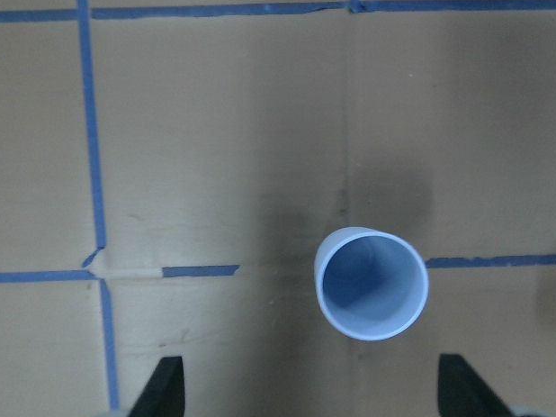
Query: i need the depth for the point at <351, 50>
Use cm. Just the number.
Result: 38.1
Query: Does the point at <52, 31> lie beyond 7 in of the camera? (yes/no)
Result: yes
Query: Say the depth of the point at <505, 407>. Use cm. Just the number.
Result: 11.2
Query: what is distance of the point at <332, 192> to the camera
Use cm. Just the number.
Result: 39.5
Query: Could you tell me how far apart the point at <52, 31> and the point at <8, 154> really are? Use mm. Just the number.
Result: 121
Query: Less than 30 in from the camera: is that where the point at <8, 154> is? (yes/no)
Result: yes
